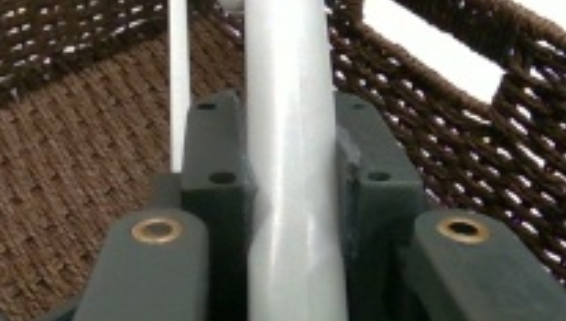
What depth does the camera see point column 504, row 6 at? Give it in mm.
243 mm
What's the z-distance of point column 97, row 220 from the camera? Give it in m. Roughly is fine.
0.29 m
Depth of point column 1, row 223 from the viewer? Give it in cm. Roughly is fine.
28 cm
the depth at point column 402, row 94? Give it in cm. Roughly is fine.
31 cm
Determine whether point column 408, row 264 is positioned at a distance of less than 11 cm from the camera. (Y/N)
Y
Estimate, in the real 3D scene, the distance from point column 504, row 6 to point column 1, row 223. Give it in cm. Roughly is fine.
25 cm
